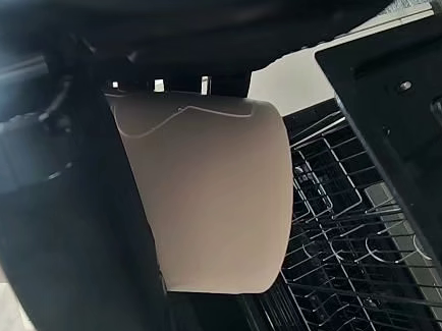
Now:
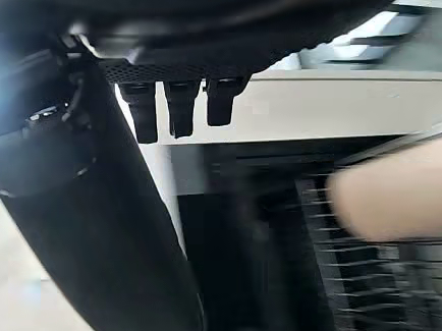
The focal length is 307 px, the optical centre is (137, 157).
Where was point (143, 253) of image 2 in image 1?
on the gripper
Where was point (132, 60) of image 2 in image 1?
on the gripper
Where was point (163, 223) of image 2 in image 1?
on the gripper
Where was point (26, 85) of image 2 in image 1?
moved
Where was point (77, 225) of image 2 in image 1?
on the gripper
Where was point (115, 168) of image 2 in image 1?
on the gripper
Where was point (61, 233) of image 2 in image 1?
on the gripper
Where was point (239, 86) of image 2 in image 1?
on the gripper
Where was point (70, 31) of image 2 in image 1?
on the gripper
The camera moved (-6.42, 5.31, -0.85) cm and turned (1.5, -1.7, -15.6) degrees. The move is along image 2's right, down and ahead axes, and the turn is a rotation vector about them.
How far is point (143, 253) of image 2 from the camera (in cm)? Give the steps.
Same point in image 1: it moves with the camera, so can't triangulate
Estimated depth: about 6.7 cm
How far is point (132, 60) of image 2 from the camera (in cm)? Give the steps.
Same point in image 1: it moves with the camera, so can't triangulate
Estimated depth: about 5.9 cm
